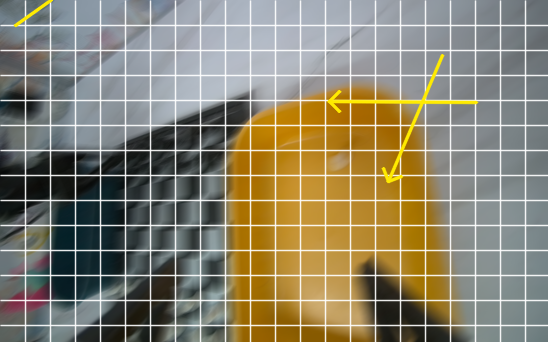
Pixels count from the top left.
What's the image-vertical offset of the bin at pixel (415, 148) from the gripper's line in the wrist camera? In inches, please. 1.5 inches up
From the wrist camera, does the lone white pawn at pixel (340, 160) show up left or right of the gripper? right
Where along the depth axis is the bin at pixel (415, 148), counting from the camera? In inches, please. 4.9 inches
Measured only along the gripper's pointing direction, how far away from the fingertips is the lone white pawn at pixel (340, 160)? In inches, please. 4.4 inches
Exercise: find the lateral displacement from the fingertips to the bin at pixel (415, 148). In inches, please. 3.9 inches to the right
